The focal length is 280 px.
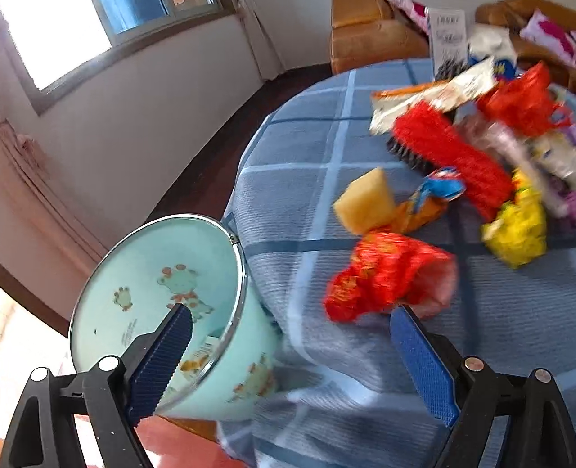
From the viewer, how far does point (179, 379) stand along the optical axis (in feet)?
1.177

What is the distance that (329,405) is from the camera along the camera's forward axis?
137 millimetres

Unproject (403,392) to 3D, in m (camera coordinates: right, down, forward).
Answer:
(0.056, 0.077, 0.111)

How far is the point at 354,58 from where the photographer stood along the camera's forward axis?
94.5 cm

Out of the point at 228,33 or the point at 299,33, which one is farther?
the point at 299,33

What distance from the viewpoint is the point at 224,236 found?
257 millimetres

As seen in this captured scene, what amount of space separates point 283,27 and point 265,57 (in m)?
0.354

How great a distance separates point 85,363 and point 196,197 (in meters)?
1.383

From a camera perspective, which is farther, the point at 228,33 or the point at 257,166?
the point at 228,33

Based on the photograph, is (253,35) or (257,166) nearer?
(257,166)

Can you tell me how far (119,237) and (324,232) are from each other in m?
1.240

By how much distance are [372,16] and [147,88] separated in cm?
118.7

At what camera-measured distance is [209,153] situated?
67.22 inches

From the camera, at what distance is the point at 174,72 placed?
1.343 meters

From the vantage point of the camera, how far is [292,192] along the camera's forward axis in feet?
0.806

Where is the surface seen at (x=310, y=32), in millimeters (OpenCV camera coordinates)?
(200, -1821, 2021)

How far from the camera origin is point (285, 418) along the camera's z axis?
0.586 feet

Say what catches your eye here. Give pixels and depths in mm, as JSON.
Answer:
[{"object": "yellow sponge", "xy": [365, 203], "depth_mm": 159}, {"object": "red wrapper", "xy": [385, 275], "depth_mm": 123}, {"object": "pale green bin", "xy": [155, 293], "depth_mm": 350}, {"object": "yellow wrapper", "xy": [518, 226], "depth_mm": 124}]
